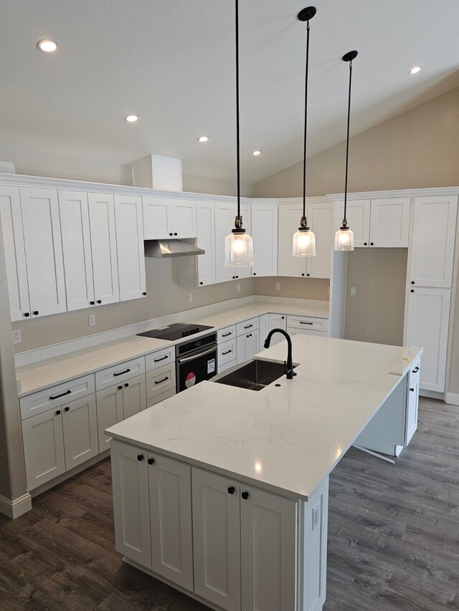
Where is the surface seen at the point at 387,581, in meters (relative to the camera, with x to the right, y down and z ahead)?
(0.93, 1.62, 2.58)

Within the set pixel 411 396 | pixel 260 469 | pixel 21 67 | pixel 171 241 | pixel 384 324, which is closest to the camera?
pixel 260 469

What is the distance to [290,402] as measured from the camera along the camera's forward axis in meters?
2.86

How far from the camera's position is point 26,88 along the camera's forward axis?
2912 mm

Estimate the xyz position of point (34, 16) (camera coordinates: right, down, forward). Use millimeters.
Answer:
(-1024, -1524, 2318)

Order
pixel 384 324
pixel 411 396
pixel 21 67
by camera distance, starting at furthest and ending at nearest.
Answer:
pixel 384 324, pixel 411 396, pixel 21 67

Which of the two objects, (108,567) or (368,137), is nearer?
(108,567)

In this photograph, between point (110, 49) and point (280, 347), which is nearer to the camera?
point (110, 49)

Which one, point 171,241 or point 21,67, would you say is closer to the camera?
point 21,67

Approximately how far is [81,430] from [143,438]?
60.4 inches

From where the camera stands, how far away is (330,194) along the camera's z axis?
565 centimetres

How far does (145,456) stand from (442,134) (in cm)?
498

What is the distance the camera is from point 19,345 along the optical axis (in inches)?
146

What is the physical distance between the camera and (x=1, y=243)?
291 cm

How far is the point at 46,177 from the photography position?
3.70 meters

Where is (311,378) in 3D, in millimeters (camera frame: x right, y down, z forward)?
(616, 549, 3309)

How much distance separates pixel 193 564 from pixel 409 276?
4.10m

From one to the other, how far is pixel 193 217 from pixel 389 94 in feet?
8.18

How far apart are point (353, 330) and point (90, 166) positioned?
402 cm

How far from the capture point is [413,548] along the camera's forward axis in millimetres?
2859

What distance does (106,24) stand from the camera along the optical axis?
99.5 inches

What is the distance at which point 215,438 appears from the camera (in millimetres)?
2377

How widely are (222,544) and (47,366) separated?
2301 millimetres
